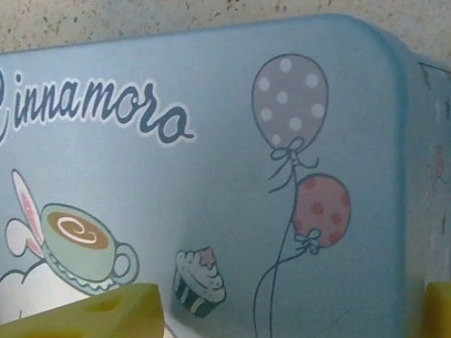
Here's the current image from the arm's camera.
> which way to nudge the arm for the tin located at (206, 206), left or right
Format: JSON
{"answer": "left"}
